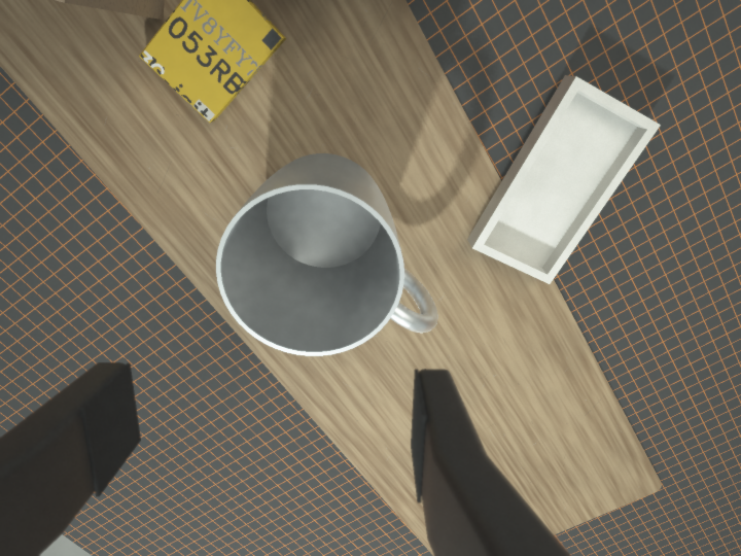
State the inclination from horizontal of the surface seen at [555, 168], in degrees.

0

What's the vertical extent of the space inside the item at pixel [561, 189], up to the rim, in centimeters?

1.1

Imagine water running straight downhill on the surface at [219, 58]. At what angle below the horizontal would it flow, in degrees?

0

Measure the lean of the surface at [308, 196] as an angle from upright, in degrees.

90

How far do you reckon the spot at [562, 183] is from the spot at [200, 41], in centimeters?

22.6

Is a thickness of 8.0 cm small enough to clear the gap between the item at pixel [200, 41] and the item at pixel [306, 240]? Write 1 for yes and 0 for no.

0

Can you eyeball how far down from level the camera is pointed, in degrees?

65

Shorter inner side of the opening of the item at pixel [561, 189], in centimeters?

4.9

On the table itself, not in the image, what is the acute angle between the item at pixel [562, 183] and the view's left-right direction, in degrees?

64

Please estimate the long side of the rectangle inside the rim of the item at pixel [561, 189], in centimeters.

10.1

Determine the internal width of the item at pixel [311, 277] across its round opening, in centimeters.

8.2

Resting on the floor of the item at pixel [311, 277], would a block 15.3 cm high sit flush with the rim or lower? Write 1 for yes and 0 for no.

0

